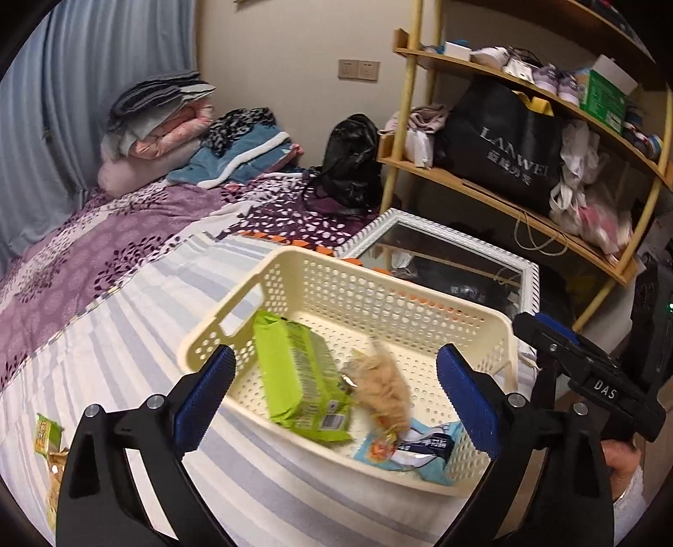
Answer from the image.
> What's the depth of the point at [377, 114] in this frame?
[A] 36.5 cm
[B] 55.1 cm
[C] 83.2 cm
C
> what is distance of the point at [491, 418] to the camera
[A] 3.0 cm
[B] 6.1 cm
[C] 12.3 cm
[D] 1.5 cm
B
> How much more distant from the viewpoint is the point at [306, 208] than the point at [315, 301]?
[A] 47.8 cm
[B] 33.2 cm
A
